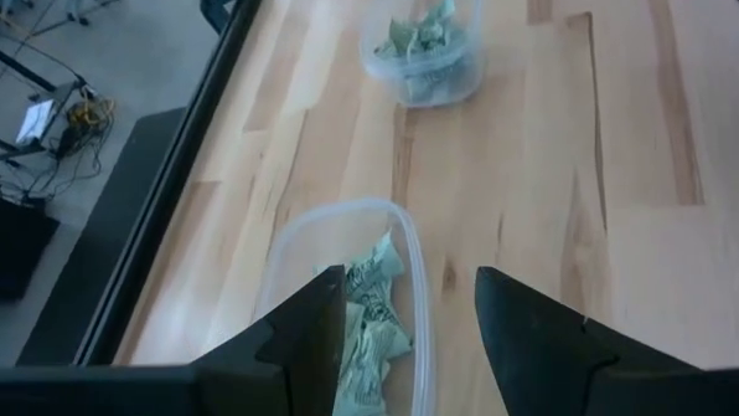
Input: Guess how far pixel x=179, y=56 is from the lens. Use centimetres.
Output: 243.8 centimetres.
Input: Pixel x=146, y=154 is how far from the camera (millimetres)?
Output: 2092 millimetres.
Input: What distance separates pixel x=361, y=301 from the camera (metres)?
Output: 0.230 metres.
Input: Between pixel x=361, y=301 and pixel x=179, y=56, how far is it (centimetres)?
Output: 266.9 centimetres.
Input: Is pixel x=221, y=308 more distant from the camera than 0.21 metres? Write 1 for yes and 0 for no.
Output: 1
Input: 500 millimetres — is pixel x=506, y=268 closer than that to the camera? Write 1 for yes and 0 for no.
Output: 1
